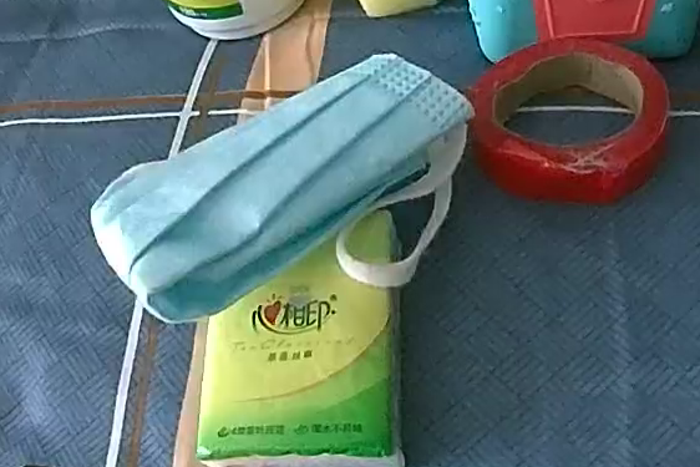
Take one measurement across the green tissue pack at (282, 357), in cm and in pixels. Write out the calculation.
Physical span ~ 4.6 cm
Opposite edges: (206, 357), (396, 357)
Apparent span = 396 - 206 = 190 px
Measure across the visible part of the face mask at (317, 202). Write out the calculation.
Physical span ~ 8.7 cm
Opposite edges: (133, 288), (465, 134)
Apparent span = sqrt((465 - 133)**2 + (288 - 134)**2) = 366 px
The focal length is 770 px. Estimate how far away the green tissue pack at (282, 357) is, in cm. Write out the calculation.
Depth = focal length * physical span / apparent span = 770 * 4.6 / 190 = 18.6 cm
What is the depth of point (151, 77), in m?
0.263
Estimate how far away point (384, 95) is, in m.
0.184
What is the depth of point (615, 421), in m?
0.176
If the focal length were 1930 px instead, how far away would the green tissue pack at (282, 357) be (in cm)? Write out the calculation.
Depth = focal length * physical span / apparent span = 1930 * 4.6 / 190 = 46.7 cm
